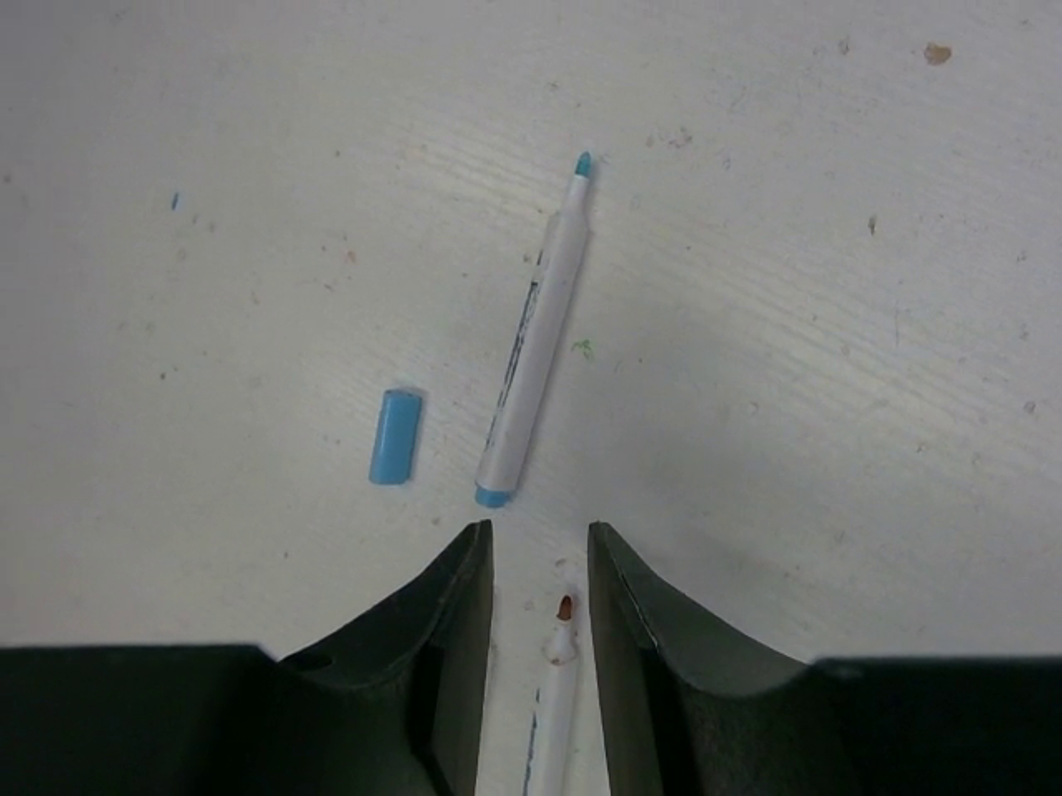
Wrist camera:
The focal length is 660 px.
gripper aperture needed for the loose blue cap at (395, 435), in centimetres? Approximately 1.4 cm
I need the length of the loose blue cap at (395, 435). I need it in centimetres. Approximately 3.2 cm
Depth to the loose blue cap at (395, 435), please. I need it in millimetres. Approximately 215 mm
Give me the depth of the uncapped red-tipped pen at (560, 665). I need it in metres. Approximately 0.208 m
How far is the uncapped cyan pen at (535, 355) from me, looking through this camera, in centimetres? Approximately 20.6 cm
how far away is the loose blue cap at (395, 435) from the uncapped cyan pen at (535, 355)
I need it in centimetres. Approximately 5.3 cm
